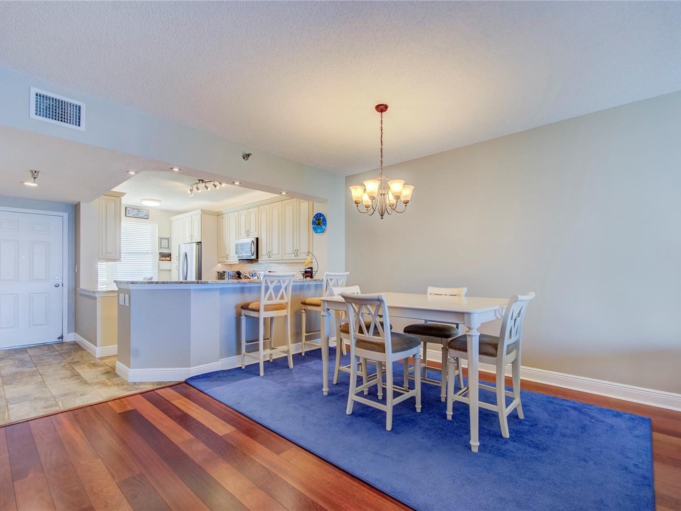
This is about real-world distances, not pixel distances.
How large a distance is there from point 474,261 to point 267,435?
2702 millimetres

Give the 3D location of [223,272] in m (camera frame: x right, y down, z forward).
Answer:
(-2.47, 0.35, 7.16)

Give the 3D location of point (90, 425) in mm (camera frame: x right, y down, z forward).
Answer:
(-1755, 1197, 2383)

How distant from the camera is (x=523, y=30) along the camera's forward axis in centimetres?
198

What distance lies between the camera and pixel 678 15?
1.86 meters

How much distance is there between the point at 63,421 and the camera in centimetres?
245

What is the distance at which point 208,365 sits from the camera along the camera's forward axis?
3.53m

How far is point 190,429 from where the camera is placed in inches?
91.7

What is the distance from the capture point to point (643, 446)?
82.1 inches

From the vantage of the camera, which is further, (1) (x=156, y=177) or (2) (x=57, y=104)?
(1) (x=156, y=177)

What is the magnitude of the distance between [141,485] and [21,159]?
3110 mm

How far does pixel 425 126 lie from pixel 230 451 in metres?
3.14

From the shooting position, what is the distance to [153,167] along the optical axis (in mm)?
3265

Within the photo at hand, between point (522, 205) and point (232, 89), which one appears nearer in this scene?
point (232, 89)

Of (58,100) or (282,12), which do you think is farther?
(58,100)

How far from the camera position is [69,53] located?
220cm

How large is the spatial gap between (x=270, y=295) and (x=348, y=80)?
7.90ft

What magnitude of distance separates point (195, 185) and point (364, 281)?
2990mm

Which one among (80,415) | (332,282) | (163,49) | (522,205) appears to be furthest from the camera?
(332,282)

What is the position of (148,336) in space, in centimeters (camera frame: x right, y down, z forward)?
(-188, 80, 332)

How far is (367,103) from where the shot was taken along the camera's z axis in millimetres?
2828

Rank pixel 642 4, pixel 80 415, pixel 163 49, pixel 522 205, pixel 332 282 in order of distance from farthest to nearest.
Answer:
1. pixel 332 282
2. pixel 522 205
3. pixel 80 415
4. pixel 163 49
5. pixel 642 4

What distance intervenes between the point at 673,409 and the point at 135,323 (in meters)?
4.70
